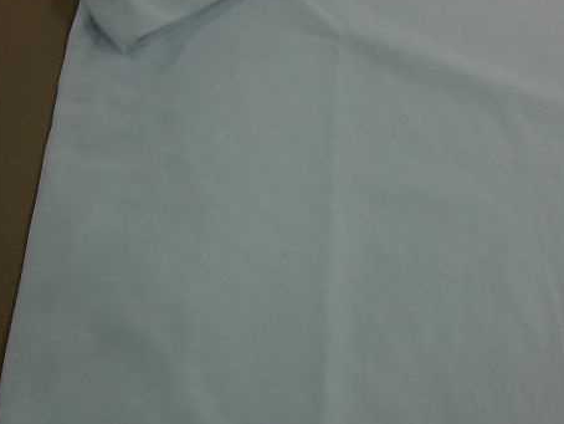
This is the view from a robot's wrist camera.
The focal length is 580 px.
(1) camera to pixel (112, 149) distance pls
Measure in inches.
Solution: Estimated at 10.1 in.
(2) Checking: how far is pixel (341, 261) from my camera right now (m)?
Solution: The camera is 0.285 m from pixel (341, 261).
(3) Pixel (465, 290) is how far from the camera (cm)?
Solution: Depth: 30.6 cm.
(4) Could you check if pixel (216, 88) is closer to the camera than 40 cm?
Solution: yep
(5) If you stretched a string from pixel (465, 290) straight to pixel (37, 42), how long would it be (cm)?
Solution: It's about 24.1 cm.
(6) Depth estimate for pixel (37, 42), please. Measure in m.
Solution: It's roughly 0.259 m from the lens.
